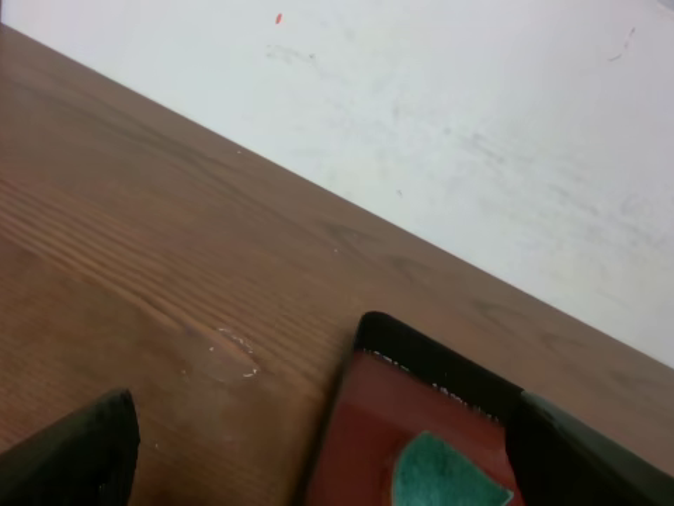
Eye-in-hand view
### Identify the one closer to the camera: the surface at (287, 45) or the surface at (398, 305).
the surface at (398, 305)

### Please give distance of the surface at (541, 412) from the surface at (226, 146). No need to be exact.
about 22 inches

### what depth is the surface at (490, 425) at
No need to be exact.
about 15 inches

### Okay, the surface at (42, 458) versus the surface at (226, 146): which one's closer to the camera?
the surface at (42, 458)

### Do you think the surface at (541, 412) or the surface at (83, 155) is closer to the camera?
the surface at (541, 412)

